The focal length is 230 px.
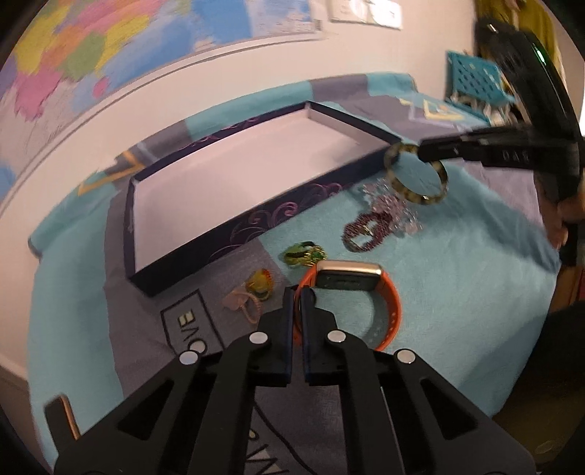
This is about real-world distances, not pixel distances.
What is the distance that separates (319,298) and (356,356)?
3.33 inches

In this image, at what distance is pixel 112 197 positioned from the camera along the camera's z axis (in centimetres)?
27.4

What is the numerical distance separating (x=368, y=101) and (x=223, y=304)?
43.4cm

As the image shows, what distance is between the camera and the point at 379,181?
218mm

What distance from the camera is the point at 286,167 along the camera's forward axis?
0.248 m

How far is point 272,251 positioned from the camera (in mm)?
178

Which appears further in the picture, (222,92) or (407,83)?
(407,83)

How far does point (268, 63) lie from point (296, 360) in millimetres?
455

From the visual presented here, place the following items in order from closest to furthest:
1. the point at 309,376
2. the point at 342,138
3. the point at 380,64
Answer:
1. the point at 309,376
2. the point at 342,138
3. the point at 380,64

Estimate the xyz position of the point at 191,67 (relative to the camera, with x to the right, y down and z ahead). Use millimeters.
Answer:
(-174, -283, 268)

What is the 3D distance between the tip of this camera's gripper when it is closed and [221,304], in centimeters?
5.9

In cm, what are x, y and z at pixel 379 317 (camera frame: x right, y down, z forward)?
(5.6, 5.4, 13.4)

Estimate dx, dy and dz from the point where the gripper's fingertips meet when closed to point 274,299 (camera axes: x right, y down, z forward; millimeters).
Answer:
(-14, 10, 21)

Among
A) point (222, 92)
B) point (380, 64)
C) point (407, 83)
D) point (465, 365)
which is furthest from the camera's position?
point (407, 83)

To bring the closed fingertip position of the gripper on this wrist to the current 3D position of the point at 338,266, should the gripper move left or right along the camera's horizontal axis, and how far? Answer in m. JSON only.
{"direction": "right", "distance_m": 0.026}

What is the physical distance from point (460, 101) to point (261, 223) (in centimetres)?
97.0

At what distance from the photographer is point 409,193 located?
0.513ft

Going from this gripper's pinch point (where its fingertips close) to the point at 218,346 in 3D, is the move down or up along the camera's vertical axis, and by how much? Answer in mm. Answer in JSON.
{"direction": "down", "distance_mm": 39}

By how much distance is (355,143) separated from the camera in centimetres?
27.3

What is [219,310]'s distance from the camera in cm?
15.0

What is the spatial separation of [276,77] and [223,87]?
105 millimetres

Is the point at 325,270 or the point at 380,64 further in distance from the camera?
the point at 380,64

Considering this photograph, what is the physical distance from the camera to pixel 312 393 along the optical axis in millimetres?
108

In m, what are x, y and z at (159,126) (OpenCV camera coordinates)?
(-0.236, -0.190, 0.305)

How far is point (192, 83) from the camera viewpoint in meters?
0.290

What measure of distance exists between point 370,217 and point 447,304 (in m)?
0.098

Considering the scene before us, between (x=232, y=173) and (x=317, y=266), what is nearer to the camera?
(x=317, y=266)
